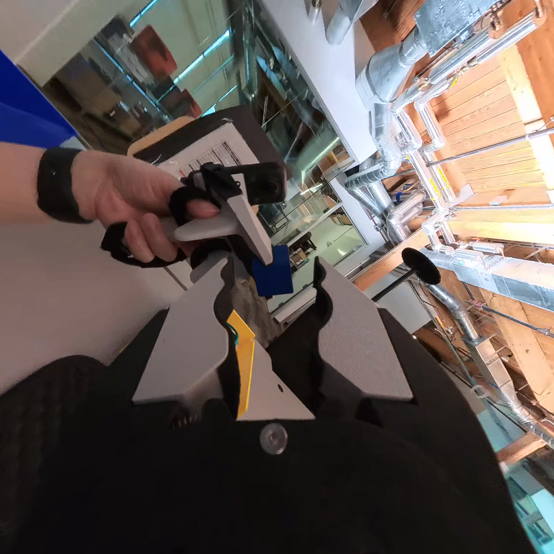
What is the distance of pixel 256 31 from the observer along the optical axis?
351.3cm

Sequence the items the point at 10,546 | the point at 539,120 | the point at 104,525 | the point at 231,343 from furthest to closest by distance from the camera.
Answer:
the point at 539,120, the point at 10,546, the point at 231,343, the point at 104,525

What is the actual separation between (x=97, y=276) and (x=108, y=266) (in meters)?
0.051

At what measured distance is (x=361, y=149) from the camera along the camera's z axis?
9.216ft

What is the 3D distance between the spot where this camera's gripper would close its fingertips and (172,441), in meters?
0.116

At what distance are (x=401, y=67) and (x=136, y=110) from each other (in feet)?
12.803

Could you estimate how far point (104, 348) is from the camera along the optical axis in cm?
35.9

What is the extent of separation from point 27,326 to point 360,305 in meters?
0.400

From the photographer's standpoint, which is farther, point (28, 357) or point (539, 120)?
point (539, 120)

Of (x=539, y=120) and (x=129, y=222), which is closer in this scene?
(x=129, y=222)

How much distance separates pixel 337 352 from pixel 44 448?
12.23 inches

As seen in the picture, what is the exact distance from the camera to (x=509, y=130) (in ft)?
7.430

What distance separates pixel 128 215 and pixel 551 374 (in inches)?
252.65

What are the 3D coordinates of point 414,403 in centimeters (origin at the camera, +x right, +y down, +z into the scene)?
(3.6, 3.3, 6.0)

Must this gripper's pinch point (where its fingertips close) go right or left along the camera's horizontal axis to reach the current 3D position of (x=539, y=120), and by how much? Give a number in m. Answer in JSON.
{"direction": "right", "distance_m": 1.993}

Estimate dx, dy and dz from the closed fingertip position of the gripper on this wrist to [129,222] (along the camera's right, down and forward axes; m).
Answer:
(-0.127, -0.035, 0.051)

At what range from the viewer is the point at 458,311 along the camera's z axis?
3.879 m

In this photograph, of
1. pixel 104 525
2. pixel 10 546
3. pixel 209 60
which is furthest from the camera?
pixel 209 60

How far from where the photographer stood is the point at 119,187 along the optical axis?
0.202m

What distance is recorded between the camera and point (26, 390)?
0.235 meters

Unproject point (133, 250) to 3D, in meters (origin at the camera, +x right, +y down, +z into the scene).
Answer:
(-0.128, -0.024, 0.206)

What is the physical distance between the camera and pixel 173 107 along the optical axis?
13.522ft

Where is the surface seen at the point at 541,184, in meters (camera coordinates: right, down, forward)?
(2.647, -0.925, 2.324)

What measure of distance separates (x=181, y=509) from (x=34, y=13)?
396.7 centimetres

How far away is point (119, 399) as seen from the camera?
6.1 centimetres

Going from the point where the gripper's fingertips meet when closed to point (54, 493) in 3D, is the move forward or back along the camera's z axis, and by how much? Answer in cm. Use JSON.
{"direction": "back", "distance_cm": 10.7}

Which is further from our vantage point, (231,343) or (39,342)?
(39,342)
